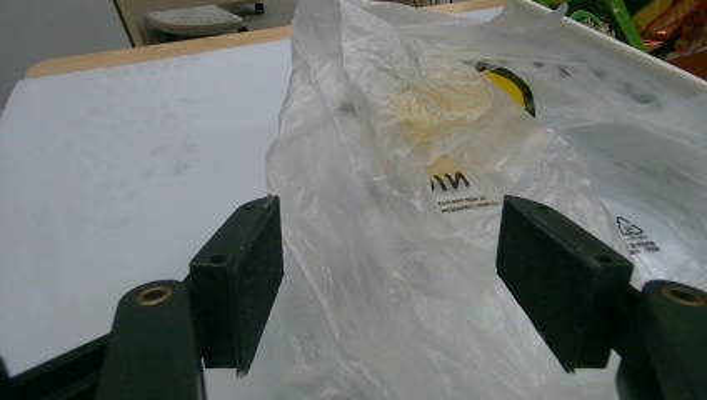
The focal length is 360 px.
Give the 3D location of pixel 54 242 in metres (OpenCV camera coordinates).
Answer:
(-0.177, 0.025, 0.211)

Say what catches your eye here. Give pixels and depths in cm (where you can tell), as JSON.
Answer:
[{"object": "crumpled clear plastic bag", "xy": [434, 207]}, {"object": "white table", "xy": [125, 157], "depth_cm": 26.5}]

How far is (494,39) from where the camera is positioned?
201 mm

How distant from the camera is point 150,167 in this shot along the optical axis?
25.9cm

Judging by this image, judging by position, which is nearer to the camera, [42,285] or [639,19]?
[42,285]

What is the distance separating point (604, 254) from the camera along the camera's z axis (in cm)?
7.0

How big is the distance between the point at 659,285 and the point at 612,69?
25.6cm

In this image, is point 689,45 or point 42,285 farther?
point 689,45

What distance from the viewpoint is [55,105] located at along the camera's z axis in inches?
12.14

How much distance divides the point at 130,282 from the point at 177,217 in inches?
1.90

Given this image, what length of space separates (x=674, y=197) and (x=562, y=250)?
25.9cm

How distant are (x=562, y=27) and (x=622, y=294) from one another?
0.28 m

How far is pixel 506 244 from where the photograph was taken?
9.9cm

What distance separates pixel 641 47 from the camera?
1.118 ft

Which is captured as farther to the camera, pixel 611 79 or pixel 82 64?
pixel 82 64

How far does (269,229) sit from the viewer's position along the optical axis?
0.08 m

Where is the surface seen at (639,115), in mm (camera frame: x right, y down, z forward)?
(175, -52, 220)

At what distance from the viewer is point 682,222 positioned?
24.0 cm
